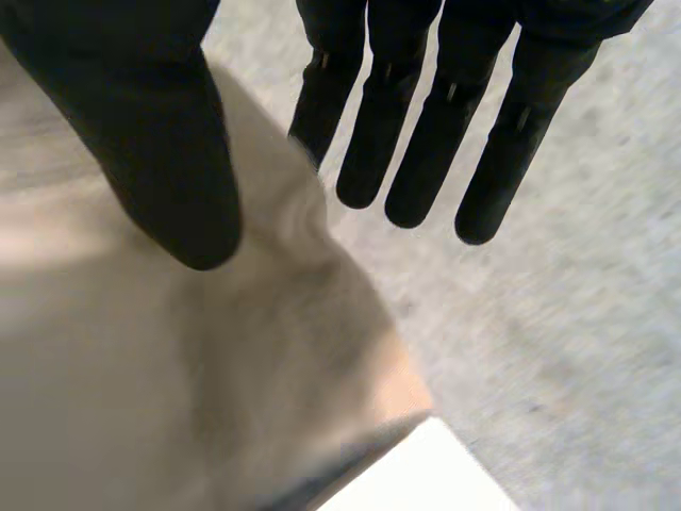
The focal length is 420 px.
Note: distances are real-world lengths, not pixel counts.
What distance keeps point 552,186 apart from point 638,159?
93 millimetres

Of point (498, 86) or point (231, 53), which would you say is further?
point (231, 53)

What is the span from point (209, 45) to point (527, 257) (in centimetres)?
61.9

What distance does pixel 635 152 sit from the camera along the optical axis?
0.48 meters

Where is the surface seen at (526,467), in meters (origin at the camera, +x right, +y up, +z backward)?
(0.237, -0.270, -0.520)

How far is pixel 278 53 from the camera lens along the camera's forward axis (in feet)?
2.19

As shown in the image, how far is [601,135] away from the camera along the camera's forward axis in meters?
0.49

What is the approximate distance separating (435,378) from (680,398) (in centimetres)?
26.9

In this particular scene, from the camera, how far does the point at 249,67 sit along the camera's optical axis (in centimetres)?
68.8

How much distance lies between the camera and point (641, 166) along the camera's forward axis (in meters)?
0.48

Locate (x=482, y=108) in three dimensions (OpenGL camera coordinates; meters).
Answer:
(0.190, 0.188, -0.544)

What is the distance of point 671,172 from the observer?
1.527 ft

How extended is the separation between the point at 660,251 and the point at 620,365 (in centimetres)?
13.8

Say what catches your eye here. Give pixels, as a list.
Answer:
- cloth [213, 373]

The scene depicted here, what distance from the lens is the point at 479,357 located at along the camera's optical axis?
544mm

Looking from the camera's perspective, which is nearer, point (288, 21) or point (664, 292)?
point (664, 292)

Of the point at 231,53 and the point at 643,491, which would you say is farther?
the point at 231,53

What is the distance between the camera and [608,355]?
19.20 inches
